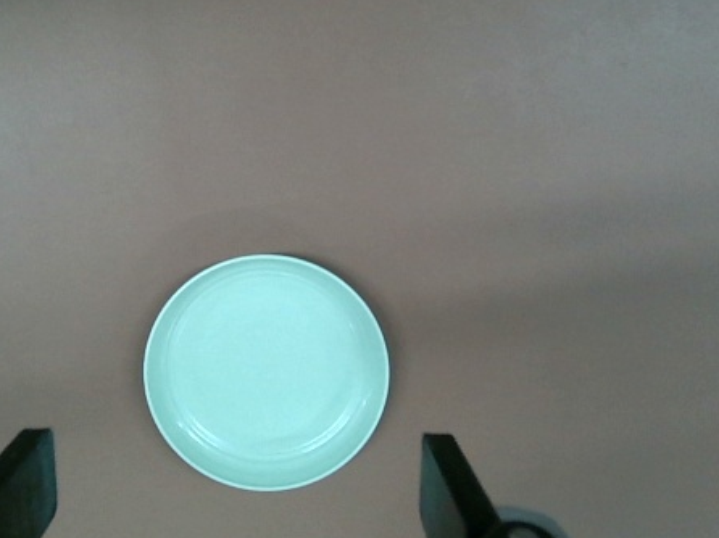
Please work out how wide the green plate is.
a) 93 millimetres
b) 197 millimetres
b)
